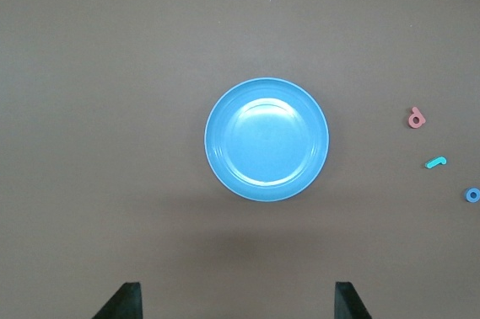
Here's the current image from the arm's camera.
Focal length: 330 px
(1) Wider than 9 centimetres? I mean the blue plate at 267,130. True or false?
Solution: True
